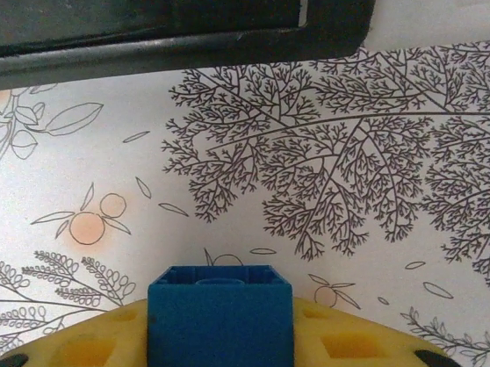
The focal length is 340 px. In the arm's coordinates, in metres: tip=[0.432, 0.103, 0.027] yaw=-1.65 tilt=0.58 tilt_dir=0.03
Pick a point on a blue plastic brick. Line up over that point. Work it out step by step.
Blue plastic brick: pixel (220, 317)
Where the gripper would land: (219, 315)
Gap right in the picture ≈ 0.001 m
Gap up in the picture ≈ 0.003 m
Picture right, in the arm's axes = (cos(yaw), sin(yaw)) = (cos(-1.65), sin(-1.65)) = (-0.079, -0.997)
Picture up, in the arm's axes = (-sin(yaw), cos(yaw)) = (0.997, -0.079)
Move = gap right · picture right + gap up · picture up = 0.001 · (-0.079, -0.997) + 0.003 · (0.997, -0.079) = (0.003, -0.001) m
Goal = tip + move = (0.432, 0.103) + (0.003, -0.001) = (0.435, 0.102) m
Length of the move = √(0.003² + (-0.001)²) = 0.003 m
Already lined up (within 0.02 m)? 0.003 < 0.02, so yes
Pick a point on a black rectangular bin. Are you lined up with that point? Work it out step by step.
Black rectangular bin: pixel (134, 28)
Where the gripper would land: (219, 315)
Gap right in the picture ≈ -0.018 m
Gap up in the picture ≈ 0.069 m
Picture right, in the arm's axes = (cos(yaw), sin(yaw)) = (cos(-1.65), sin(-1.65)) = (-0.079, -0.997)
Picture up, in the arm's axes = (-sin(yaw), cos(yaw)) = (0.997, -0.079)
Move = gap right · picture right + gap up · picture up = -0.018 · (-0.079, -0.997) + 0.069 · (0.997, -0.079) = (0.070, 0.012) m
Goal = tip + move = (0.432, 0.103) + (0.070, 0.012) = (0.502, 0.115) m
Length of the move = √(0.070² + 0.012²) = 0.071 m
Lined up (within 0.02 m)? 0.071 ≥ 0.02, so no
